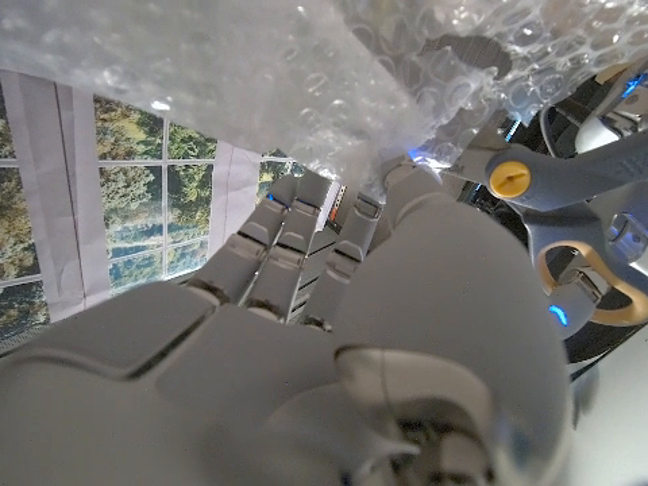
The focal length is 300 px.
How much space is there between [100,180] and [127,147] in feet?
0.243

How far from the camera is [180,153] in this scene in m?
0.709

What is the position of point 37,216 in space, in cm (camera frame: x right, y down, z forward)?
(-48.5, -4.0, 58.1)

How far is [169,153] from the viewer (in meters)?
0.693

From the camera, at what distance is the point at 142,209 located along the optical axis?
703 millimetres

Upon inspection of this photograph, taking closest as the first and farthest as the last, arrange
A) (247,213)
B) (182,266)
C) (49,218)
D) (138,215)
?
(49,218) < (138,215) < (182,266) < (247,213)

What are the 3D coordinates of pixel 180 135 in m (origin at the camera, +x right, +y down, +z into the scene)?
(-0.301, -0.211, 0.693)

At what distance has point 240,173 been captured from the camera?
2.830ft

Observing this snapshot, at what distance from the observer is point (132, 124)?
0.620 meters

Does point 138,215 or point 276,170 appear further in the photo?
point 276,170

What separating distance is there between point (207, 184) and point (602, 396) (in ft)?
6.655

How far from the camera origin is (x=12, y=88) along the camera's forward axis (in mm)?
495

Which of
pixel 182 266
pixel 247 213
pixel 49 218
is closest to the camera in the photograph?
pixel 49 218

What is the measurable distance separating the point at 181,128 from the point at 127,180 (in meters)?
0.144

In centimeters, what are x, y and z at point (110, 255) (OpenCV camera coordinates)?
(-44.4, 2.7, 69.3)

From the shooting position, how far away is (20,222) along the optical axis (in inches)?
22.45

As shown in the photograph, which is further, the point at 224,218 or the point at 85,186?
the point at 224,218

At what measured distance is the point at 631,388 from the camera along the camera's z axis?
49.13 inches

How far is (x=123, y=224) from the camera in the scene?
687 millimetres

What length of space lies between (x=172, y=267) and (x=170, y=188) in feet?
0.660

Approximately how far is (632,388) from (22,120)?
220.5cm

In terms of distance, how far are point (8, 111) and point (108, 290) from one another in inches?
13.87
